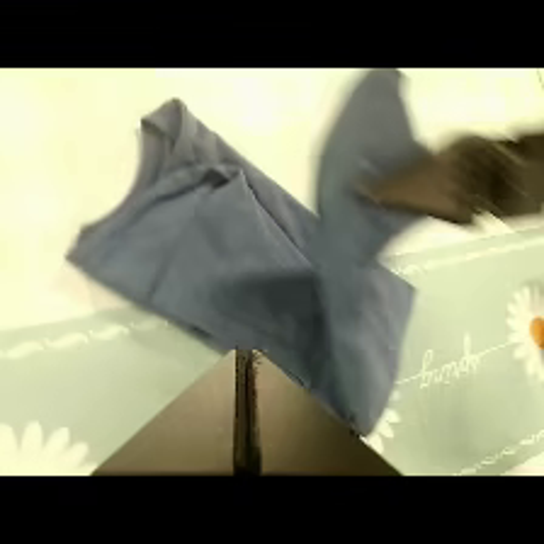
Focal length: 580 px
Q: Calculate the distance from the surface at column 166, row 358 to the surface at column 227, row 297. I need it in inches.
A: 3.2 inches
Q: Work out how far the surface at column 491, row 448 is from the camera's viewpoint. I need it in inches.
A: 25.7 inches
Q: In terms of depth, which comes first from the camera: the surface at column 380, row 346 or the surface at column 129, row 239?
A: the surface at column 129, row 239
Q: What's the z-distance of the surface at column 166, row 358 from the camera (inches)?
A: 19.5 inches
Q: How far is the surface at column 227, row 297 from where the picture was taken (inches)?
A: 21.1 inches
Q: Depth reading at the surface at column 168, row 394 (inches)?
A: 19.2 inches
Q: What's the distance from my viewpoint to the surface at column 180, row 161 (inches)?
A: 21.4 inches
